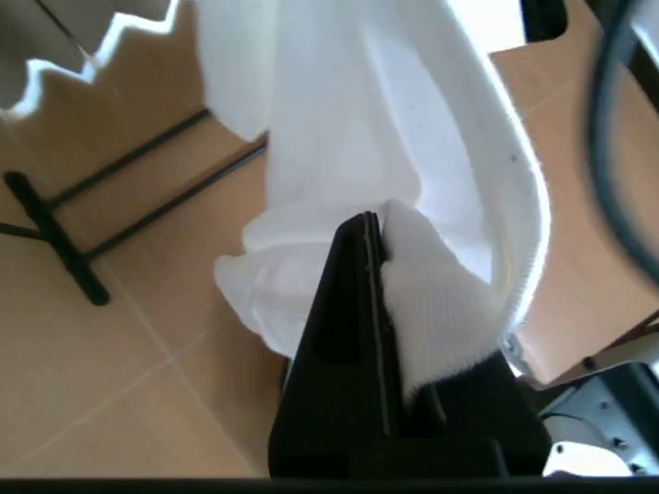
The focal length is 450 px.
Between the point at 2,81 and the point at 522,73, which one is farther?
the point at 522,73

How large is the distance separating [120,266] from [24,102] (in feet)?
1.58

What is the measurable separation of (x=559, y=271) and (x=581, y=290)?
9.3 cm

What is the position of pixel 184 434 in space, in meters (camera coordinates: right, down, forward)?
(-0.372, 0.484, 1.162)

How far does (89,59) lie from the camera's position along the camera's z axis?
1167mm

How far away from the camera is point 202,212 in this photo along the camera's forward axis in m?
1.21

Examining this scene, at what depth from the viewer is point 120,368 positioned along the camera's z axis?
1.16 metres

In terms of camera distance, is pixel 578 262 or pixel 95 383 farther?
pixel 578 262

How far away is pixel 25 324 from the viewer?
113.8 centimetres

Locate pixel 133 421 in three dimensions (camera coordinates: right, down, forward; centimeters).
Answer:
(-49.6, 44.6, 115.0)

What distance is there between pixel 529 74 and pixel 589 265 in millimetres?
623

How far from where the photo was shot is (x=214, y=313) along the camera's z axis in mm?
1197

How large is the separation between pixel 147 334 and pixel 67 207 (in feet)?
1.25

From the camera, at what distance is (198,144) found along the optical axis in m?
1.22

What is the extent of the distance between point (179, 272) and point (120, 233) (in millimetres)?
178

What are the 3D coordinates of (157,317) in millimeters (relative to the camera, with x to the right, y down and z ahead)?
(-446, 184, 1178)

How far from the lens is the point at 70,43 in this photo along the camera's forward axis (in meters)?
1.06

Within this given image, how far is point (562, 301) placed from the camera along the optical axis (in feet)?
4.33

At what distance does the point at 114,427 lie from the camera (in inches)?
44.99

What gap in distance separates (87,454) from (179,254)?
0.55 m

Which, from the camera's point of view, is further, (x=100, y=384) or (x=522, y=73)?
(x=522, y=73)
